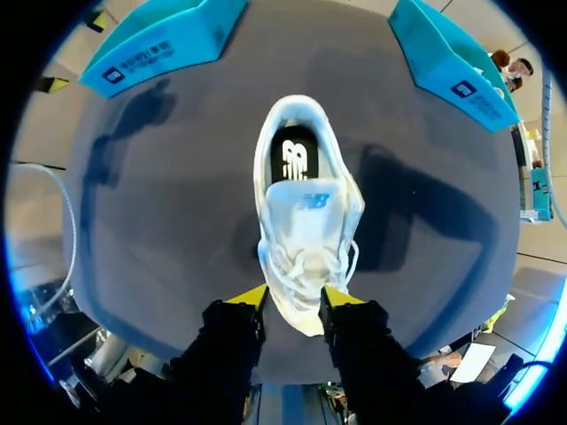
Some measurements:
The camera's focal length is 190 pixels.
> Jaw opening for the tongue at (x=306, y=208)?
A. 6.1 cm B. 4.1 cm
A. 6.1 cm
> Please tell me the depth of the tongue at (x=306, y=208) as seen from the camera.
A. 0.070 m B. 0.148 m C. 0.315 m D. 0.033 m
B. 0.148 m
